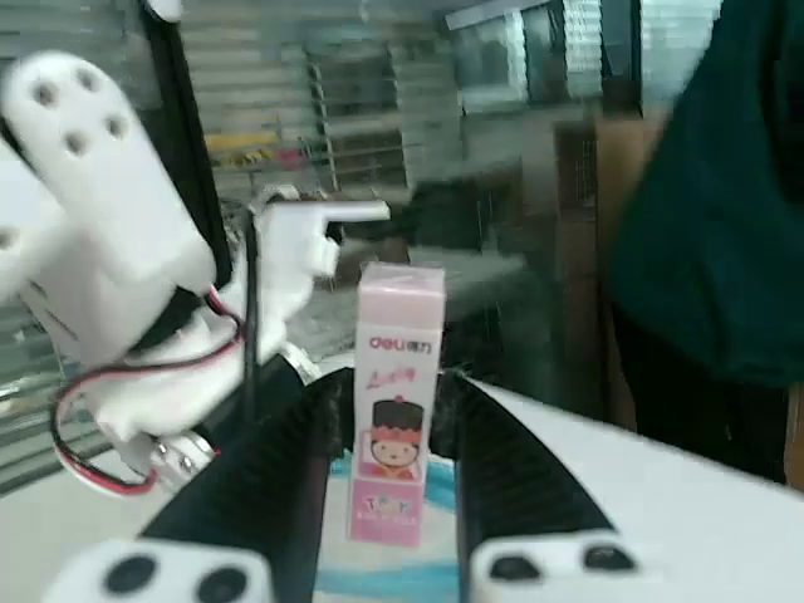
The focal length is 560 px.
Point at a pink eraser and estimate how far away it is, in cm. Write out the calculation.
Location: (411, 376)
Opposite edges: (354, 400), (432, 408)
Size in the image = √((432 - 354)² + (408 - 400)²) = 78 px
Actual size ≈ 1.7 cm
Distance = focal length · actual size / size in the image = 560 · 1.7 / 78 = 12.2 cm
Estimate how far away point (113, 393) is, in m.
0.15
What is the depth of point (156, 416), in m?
0.15
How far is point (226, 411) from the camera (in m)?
0.15
